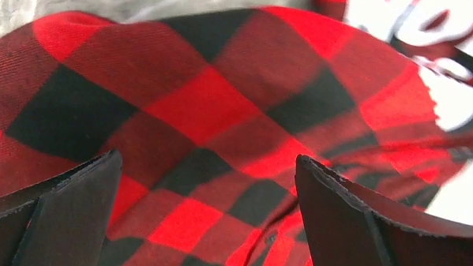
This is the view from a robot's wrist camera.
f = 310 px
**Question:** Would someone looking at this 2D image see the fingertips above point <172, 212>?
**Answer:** Yes.

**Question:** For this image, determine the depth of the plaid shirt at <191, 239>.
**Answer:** Close to 0.220 m.

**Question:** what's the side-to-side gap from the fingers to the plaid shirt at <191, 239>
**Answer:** I'd say 0.014 m left.

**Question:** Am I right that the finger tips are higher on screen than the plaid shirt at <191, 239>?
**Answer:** Yes.

